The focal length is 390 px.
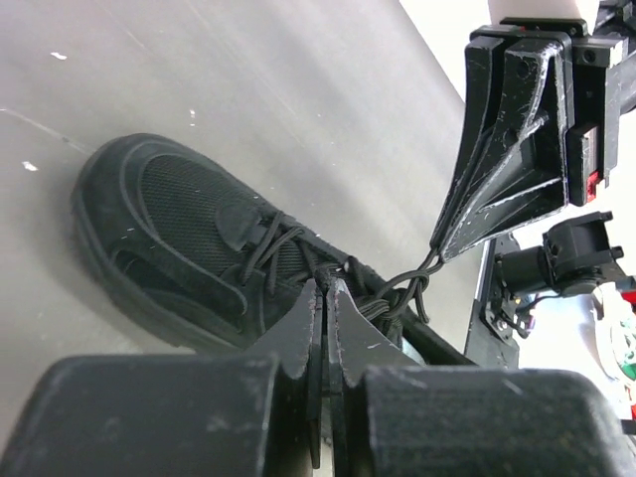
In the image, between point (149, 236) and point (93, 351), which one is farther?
point (93, 351)

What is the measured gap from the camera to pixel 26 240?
0.194 meters

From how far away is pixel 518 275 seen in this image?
20.32 inches

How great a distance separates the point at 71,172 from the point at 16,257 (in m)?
0.055

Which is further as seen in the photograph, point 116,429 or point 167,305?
point 167,305

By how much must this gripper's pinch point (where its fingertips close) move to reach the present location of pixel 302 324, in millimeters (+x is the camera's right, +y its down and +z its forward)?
(-6, 2, -52)

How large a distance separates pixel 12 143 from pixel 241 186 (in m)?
0.120

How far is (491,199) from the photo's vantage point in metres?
0.222

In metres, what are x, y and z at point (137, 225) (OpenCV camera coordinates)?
(-0.085, -0.006, 0.177)

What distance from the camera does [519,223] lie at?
0.760ft

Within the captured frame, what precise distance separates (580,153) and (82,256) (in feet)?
0.881

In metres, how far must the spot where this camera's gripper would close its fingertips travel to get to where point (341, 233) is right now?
0.212

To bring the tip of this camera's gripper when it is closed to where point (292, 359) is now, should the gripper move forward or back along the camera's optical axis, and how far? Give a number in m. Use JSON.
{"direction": "back", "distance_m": 0.074}

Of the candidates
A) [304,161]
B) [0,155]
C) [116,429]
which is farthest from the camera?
[304,161]

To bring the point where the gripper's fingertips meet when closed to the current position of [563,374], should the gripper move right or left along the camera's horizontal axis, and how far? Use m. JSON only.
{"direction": "right", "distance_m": 0.019}

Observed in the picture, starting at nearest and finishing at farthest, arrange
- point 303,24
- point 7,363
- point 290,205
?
point 7,363, point 290,205, point 303,24

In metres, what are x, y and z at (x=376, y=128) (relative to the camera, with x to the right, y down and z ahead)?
(0.062, -0.129, 0.451)

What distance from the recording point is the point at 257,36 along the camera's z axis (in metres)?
0.357

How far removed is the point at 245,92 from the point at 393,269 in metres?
0.218

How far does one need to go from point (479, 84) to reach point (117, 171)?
0.620 ft

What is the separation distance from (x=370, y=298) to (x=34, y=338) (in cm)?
16.5

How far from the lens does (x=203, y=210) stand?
187 mm

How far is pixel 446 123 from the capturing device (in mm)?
596

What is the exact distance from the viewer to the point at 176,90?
11.04 inches

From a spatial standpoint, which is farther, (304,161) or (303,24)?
(303,24)

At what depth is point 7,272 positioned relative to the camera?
0.607 feet

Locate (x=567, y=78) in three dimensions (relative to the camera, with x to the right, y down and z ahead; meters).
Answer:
(0.116, -0.076, 0.182)
